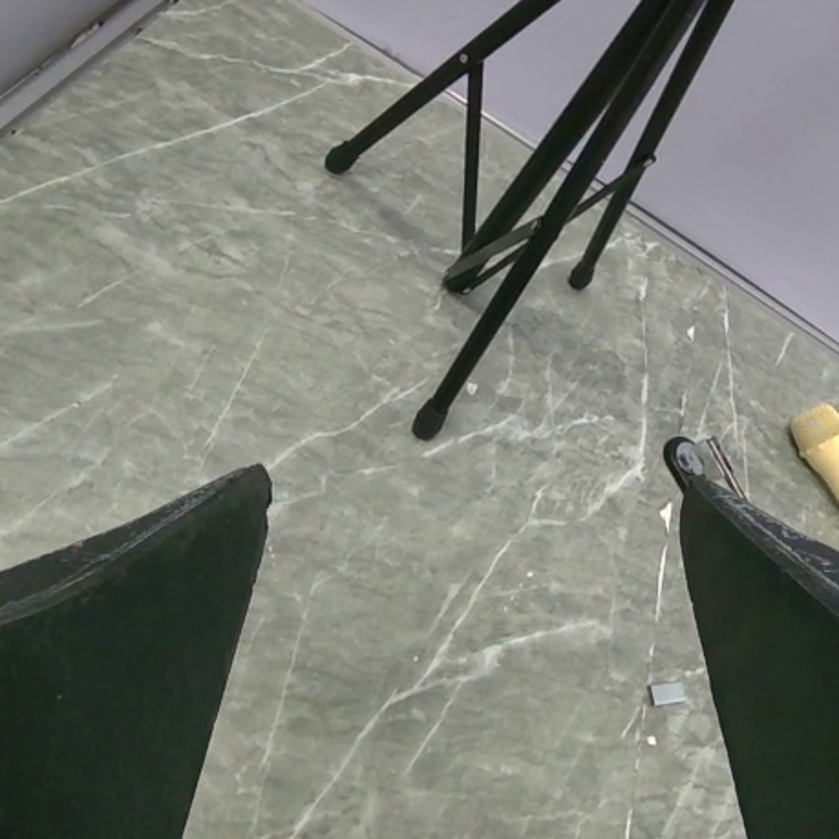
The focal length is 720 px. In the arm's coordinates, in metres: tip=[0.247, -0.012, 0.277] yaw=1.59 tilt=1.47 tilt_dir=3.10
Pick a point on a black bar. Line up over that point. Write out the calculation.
Black bar: at (477, 48)
Where the gripper would land: (225, 696)
Error right in the image: about 0.039 m
Error up in the image: about 0.330 m
Image right, in the arm's axes = (cos(yaw), sin(yaw)) = (cos(1.59), sin(1.59)) = (-0.019, 1.000)
Image up, in the arm's axes = (-sin(yaw), cos(yaw)) = (-1.000, -0.019)
Move = error right * image right + error up * image up = 0.039 * (-0.019, 1.000) + 0.330 * (-1.000, -0.019) = (-0.331, 0.033) m
Goal = tip + move = (0.247, -0.012) + (-0.331, 0.033) = (-0.084, 0.021) m
Distance to move = sqrt((-0.331)^2 + 0.033^2) = 0.333 m
Lined up before moving (within 0.02 m)? 0.333 >= 0.02, so no
